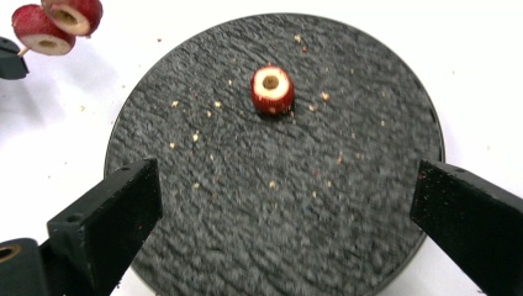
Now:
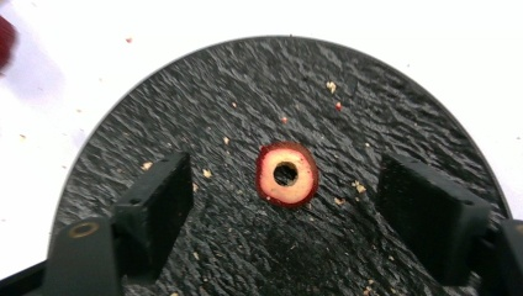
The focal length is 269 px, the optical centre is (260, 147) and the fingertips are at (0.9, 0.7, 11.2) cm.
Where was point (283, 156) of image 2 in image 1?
[268, 72]
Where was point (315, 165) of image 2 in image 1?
[291, 80]
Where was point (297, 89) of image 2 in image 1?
[275, 44]
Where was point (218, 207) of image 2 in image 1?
[226, 124]
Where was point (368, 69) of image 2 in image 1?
[321, 24]
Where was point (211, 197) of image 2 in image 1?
[220, 118]
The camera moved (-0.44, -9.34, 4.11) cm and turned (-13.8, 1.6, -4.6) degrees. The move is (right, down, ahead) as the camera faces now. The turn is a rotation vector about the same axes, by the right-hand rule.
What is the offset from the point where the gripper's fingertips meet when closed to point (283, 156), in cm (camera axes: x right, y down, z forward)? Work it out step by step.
Same point in image 1: (268, 72)
Lens distortion: small
Without the rotation = (268, 72) rotated by (13.8, -1.6, 4.6) degrees = (270, -4)
Disparity in y = -4 - 156 = -160 px
Pixels from centre = -4 - 147 = -151 px
Depth = (focal length * move down - pixels from centre * move ahead) / disparity = (269 * (-9.34) - (-151) * 4.11) / (-160) = (-2512.46 - (-620.61)) / (-160) = -1891.85 / (-160) = 11.8 cm
Right of the camera = (x - centre x) * depth / focal length = (283 - 260) * 11.8 / 269 = 1.0 cm
Down from the camera = (y - centre y) * depth / focal length = (156 - 147) * 11.8 / 269 = 0.4 cm
From the fingertips = (right, down, depth) - fingertips = (1.0, 0.4, 11.8) - (0.9, 0.7, 11.2) = (0.1, -0.3, 0.6) cm
If I closed now, would that point be between the fingertips? maybe
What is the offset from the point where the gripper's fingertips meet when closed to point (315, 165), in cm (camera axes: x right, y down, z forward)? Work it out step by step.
Same point in image 1: (291, 80)
Lens distortion: small
Without the rotation = (291, 80) rotated by (13.8, -1.6, 4.6) degrees = (294, 8)
Disparity in y = 8 - 165 = -157 px
Pixels from centre = 8 - 147 = -139 px
Depth = (focal length * move down - pixels from centre * move ahead) / disparity = (269 * (-9.34) - (-139) * 4.11) / (-157) = (-2512.46 - (-571.29)) / (-157) = -1941.17 / (-157) = 12.4 cm
Right of the camera = (x - centre x) * depth / focal length = (315 - 260) * 12.4 / 269 = 2.5 cm
Down from the camera = (y - centre y) * depth / focal length = (165 - 147) * 12.4 / 269 = 0.8 cm
From the fingertips = (right, down, depth) - fingertips = (2.5, 0.8, 12.4) - (0.9, 0.7, 11.2) = (1.6, 0.1, 1.2) cm
If I closed now, would that point be between the fingertips? maybe
